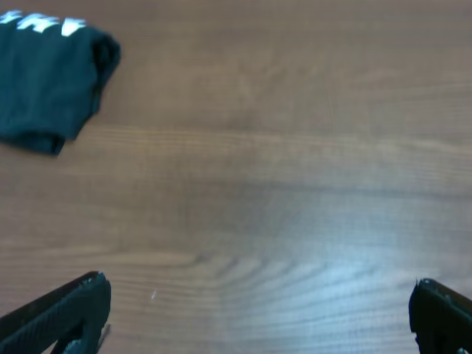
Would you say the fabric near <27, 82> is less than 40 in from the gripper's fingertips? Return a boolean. true
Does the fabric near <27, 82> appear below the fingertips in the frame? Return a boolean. false
